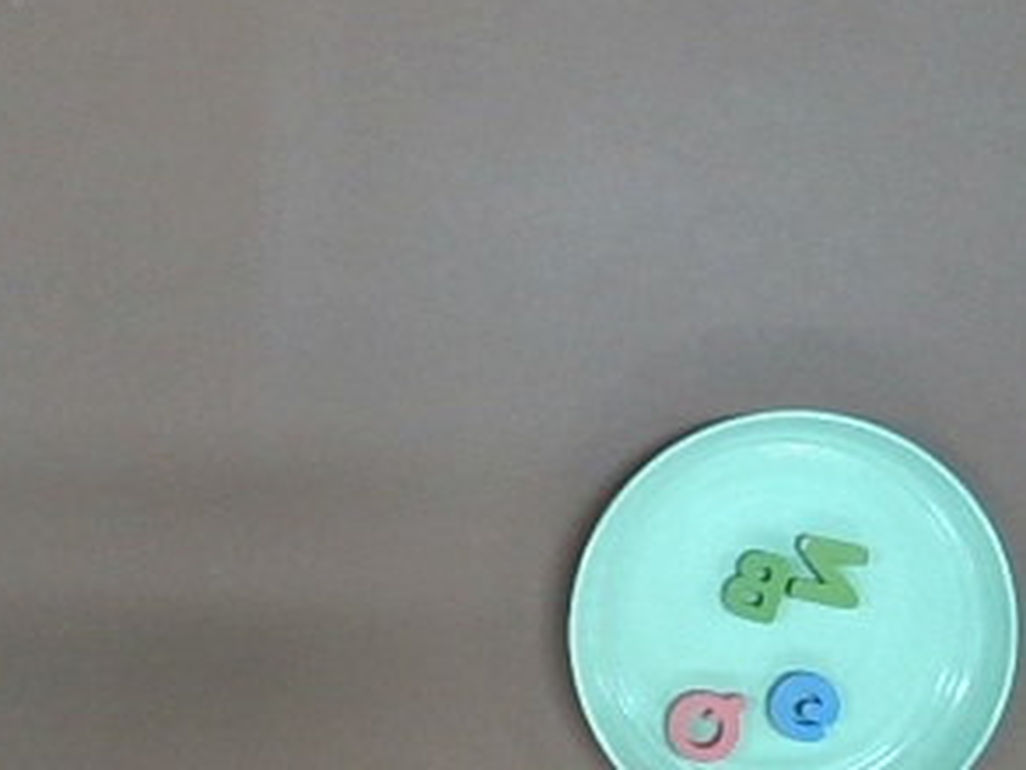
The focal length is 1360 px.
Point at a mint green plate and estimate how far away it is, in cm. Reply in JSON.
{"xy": [793, 603], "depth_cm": 62.3}
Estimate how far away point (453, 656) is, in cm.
63.1
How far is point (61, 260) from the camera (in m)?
0.63
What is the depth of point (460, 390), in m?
0.63
